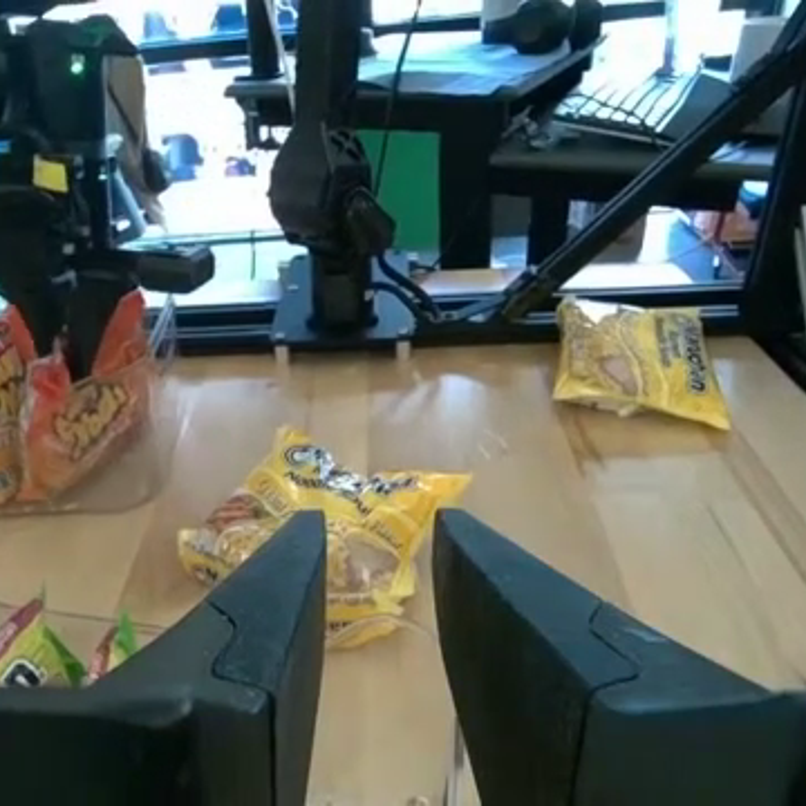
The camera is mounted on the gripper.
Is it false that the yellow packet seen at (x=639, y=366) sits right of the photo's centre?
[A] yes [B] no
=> [B]
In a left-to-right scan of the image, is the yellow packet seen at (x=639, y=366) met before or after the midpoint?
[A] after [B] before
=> [A]
